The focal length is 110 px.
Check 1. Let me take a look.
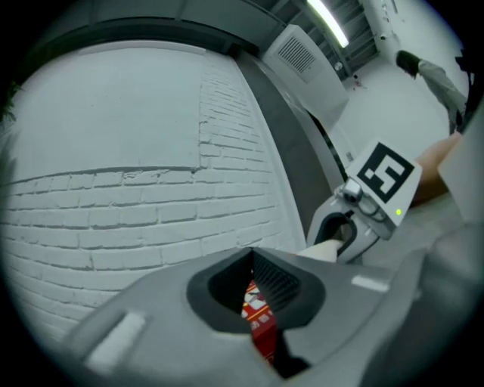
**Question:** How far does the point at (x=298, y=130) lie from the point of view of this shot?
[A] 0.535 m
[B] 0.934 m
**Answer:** [A]

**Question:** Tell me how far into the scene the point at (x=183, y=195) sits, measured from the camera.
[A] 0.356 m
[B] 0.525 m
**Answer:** [A]

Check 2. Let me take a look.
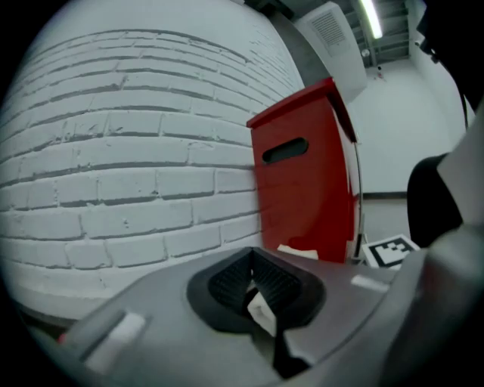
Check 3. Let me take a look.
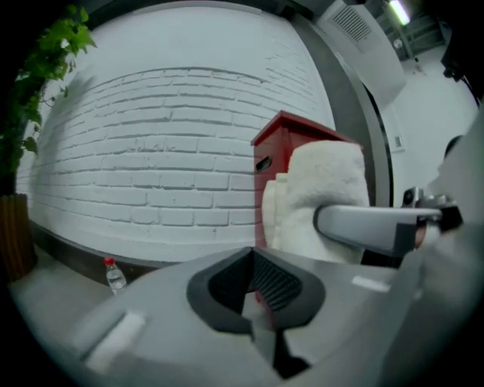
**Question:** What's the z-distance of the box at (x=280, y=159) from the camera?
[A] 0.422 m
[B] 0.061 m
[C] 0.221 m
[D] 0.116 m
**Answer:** [C]

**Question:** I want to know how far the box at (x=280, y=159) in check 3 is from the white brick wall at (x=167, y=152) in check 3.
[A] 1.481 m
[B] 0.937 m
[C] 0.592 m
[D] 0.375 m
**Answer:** [D]

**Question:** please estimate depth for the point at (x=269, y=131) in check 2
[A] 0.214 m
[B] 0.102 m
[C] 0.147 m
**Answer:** [A]

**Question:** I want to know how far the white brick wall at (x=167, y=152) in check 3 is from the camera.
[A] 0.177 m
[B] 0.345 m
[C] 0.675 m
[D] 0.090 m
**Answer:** [B]

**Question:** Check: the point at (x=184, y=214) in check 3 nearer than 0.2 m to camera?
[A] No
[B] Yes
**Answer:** [A]

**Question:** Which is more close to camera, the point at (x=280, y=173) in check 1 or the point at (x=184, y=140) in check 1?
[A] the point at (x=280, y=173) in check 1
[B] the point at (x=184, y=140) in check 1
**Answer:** [B]

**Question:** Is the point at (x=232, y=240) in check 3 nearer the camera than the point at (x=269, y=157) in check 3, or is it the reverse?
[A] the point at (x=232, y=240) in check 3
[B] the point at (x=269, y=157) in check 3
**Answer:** [B]

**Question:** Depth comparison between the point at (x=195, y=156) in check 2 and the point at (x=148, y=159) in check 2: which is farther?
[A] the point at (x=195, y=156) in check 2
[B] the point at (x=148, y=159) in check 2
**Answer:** [A]

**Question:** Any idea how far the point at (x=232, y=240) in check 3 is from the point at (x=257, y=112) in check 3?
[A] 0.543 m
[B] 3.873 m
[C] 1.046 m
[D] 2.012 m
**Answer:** [A]

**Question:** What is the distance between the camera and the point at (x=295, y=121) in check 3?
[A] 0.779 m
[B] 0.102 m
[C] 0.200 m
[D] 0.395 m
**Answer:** [C]

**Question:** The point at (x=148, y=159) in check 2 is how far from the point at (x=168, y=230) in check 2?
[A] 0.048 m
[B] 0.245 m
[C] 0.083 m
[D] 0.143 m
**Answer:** [D]

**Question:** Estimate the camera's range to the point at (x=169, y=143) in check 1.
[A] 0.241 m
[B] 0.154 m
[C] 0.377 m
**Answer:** [C]

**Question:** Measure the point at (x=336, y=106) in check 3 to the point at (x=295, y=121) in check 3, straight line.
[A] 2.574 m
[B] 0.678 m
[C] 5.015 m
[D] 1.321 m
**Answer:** [B]

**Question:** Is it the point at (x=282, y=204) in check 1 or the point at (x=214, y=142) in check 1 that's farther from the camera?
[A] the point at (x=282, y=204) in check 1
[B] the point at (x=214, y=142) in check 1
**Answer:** [A]

